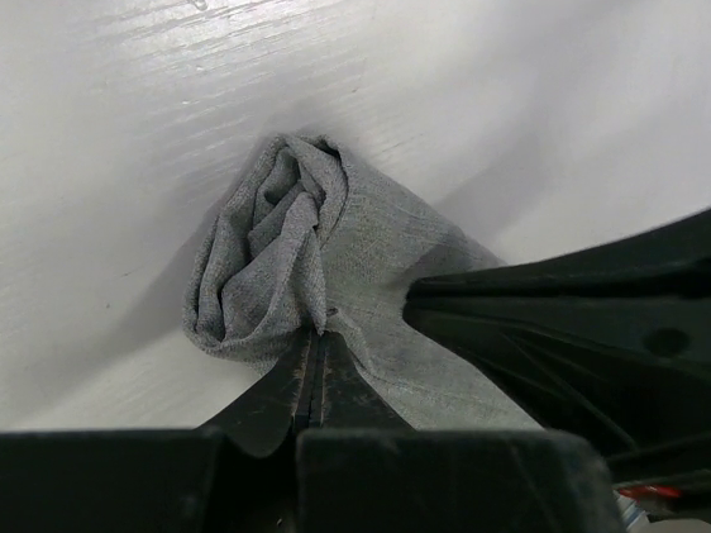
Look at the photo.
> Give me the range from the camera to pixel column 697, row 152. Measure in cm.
31.4 cm.
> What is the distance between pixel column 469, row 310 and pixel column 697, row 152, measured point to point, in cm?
That's roughly 25.5 cm.
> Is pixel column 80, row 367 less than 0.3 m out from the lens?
yep
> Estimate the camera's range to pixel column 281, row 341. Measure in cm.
Somewhere near 14.7 cm.
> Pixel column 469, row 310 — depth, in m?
Looks like 0.152 m.
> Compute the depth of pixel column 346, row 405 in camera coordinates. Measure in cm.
I'd estimate 8.6 cm.
